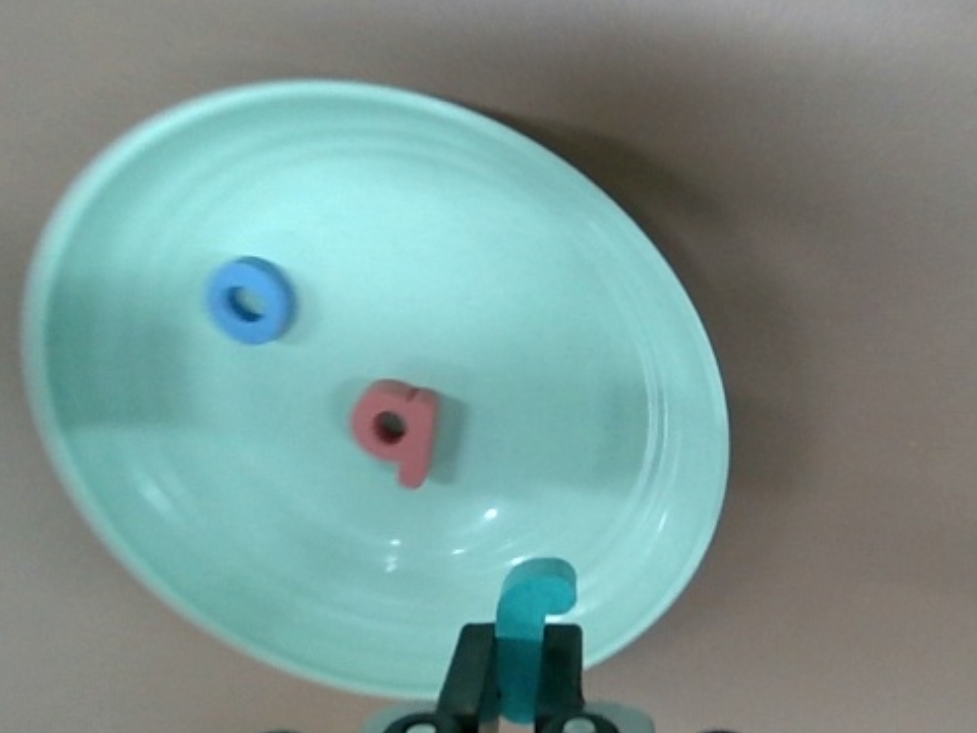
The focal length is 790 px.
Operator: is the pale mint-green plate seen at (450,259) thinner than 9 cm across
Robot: no
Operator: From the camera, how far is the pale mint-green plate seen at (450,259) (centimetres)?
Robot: 22 cm
